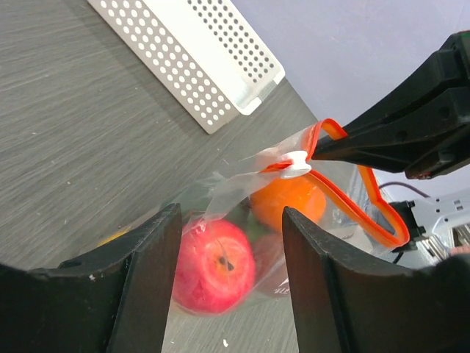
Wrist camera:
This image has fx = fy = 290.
What side-to-side motion aligns the claw with the red fruit near (x=214, y=276) in mm? Number only. Positive means right.
-13

For alignment with the food near (x=297, y=193), would you move the gripper left or right?
right

Need depth of the red fruit near (x=214, y=276) from the camera. (in mm) Number only.
216

